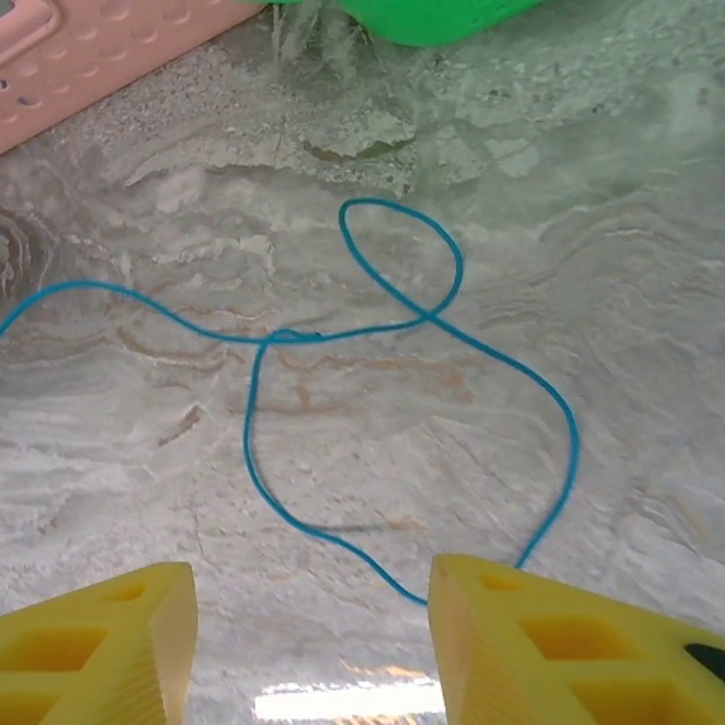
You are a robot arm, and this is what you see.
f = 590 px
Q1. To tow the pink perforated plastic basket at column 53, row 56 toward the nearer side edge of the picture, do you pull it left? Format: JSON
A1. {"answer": "yes"}

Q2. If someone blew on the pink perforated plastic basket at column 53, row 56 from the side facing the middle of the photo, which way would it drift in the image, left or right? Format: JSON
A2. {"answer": "left"}

